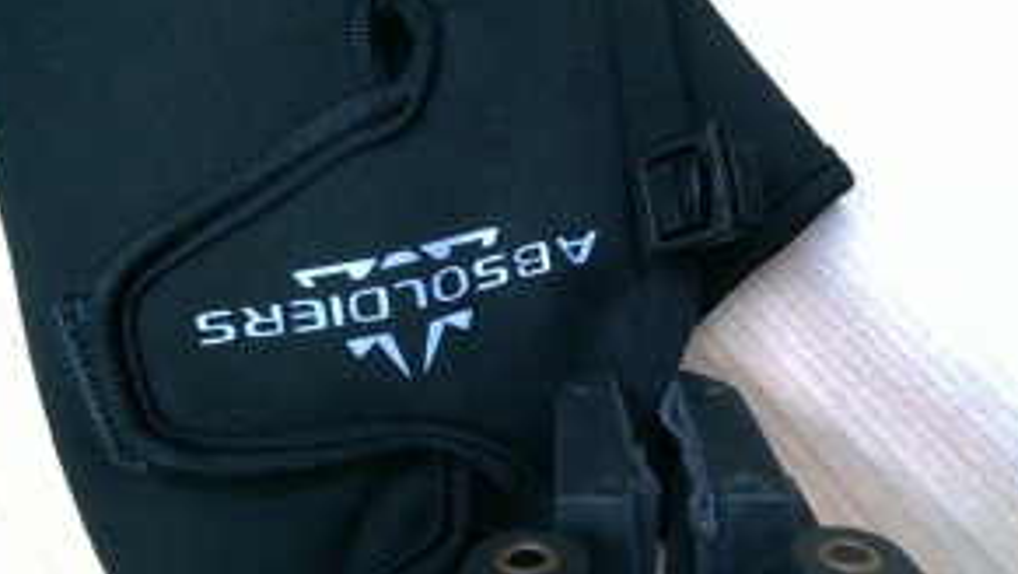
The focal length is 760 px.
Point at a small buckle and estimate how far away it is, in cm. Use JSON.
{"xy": [697, 176], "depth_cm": 8.7}
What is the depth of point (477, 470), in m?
0.092
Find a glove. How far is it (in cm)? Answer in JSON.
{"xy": [383, 201], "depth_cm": 8.8}
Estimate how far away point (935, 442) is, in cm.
10.9
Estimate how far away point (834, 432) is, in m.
0.111
